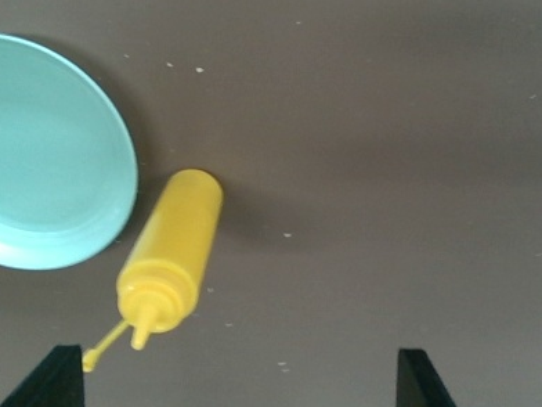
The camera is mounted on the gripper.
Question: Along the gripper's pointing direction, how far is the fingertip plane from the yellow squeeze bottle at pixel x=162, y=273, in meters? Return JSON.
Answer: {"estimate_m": 0.147}

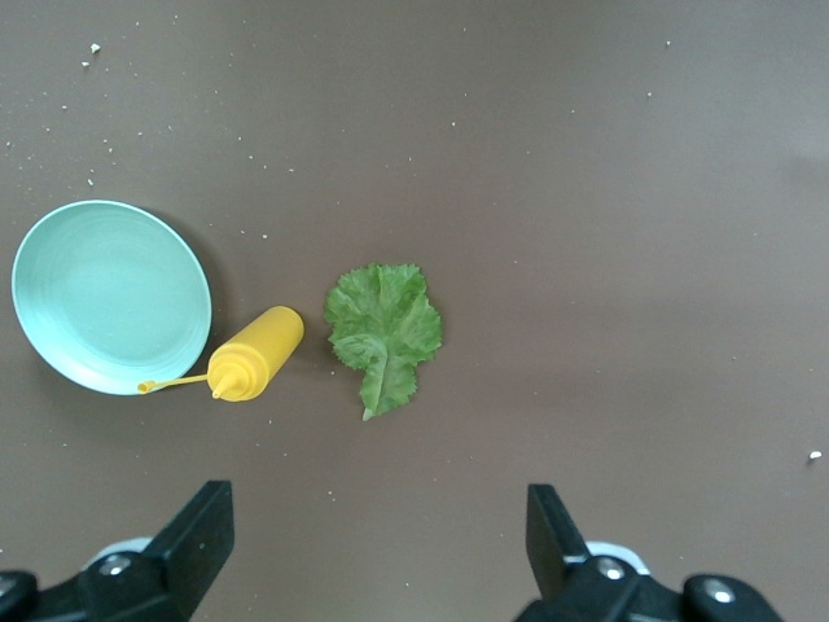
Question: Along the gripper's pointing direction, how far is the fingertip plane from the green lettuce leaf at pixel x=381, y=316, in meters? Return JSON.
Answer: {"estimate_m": 0.353}

